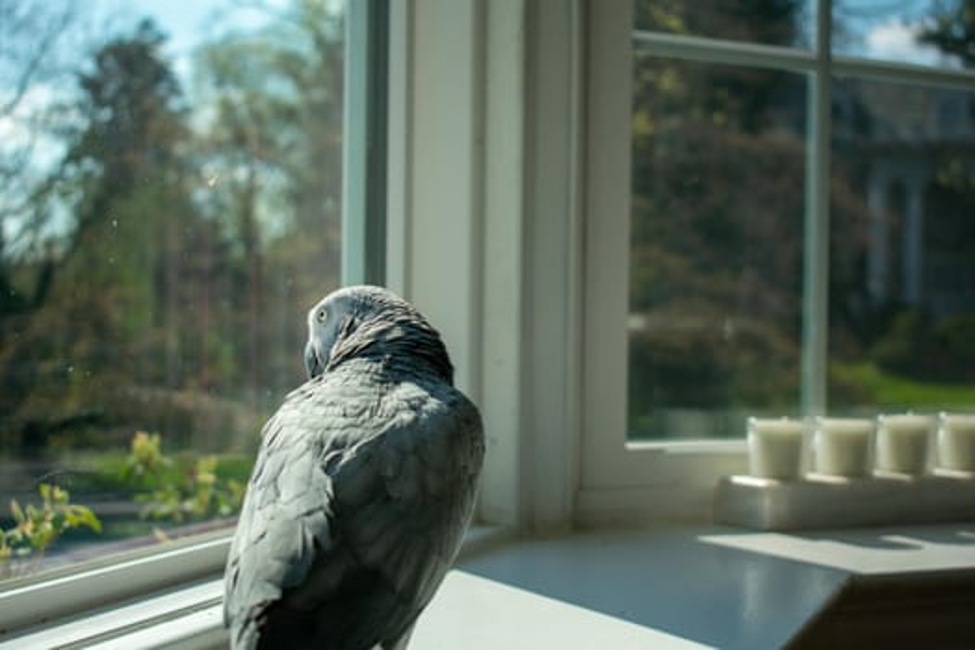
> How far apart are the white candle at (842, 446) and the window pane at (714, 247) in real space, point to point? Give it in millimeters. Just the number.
321
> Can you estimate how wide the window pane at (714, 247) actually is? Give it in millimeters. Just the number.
196
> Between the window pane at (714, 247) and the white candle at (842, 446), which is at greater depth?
window pane
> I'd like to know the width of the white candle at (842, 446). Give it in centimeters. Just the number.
5.7
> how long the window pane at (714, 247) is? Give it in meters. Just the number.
0.431
